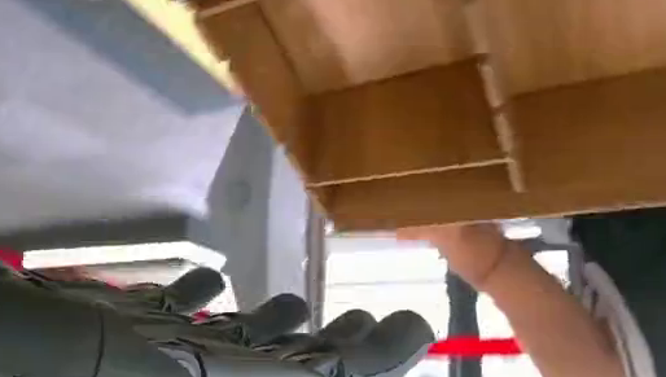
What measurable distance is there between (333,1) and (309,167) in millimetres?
80

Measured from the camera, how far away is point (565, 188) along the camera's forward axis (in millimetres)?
255

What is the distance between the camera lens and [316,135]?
0.955ft

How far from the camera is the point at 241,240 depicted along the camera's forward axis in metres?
1.440

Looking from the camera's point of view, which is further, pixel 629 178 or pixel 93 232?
pixel 93 232

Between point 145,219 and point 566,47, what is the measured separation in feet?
12.309

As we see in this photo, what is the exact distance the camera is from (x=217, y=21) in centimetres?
22.7

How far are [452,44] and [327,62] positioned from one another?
0.201ft

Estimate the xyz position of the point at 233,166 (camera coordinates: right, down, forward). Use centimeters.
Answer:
(-27.6, -6.1, 153.0)

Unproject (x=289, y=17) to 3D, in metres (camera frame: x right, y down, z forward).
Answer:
(-0.021, -0.081, 0.264)

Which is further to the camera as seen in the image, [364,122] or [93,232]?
[93,232]

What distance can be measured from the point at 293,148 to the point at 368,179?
3.9cm

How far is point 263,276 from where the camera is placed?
137.4 cm

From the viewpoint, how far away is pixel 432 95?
0.273 meters

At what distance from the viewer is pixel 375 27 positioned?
264 mm

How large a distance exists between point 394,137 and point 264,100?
6.5 centimetres

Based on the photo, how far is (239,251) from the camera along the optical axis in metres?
1.430

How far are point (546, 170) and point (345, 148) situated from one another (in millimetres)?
93

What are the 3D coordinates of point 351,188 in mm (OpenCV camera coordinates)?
(9, 0, 299)

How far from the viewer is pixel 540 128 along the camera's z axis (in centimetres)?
27.0
